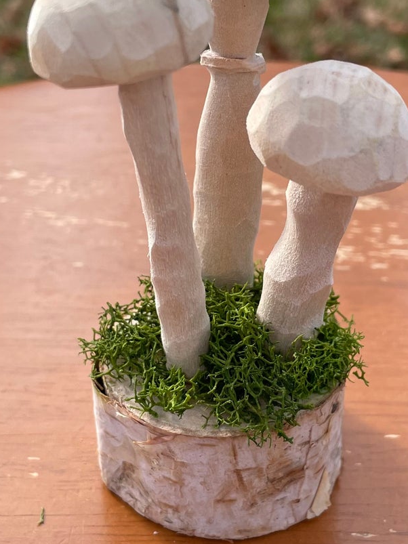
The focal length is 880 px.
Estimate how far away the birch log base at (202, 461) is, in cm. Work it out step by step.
Edge pixels: (97, 457), (340, 466)
Real size ≈ 5.7 cm
Apparent size = √((340 − 97)² + (466 − 457)²) = 243 px
Depth = focal length × real size / apparent size = 880 × 5.7 / 243 = 20.6 cm
